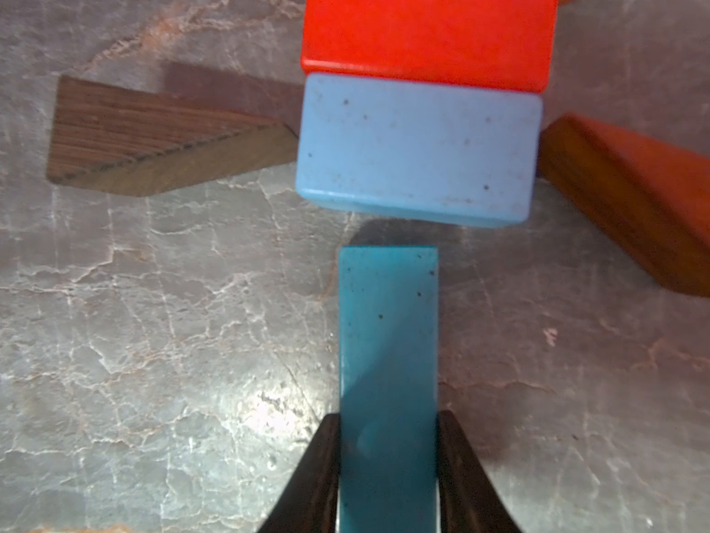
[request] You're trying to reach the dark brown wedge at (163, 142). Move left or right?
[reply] Left
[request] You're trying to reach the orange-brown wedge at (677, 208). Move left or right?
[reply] Right
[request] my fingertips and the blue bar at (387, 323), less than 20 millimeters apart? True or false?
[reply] False
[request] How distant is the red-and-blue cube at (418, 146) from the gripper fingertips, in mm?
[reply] 79 millimeters
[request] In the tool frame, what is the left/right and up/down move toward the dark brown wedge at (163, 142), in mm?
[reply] Left by 56 millimeters / up by 78 millimeters
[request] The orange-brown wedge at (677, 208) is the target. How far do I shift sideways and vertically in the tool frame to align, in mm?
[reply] Right by 67 millimeters / up by 66 millimeters
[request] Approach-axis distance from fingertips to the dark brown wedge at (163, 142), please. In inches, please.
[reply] 0.7 inches
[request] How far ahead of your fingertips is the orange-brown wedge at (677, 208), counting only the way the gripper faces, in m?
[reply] 0.006 meters
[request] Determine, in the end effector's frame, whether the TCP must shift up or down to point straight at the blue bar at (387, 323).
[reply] Up
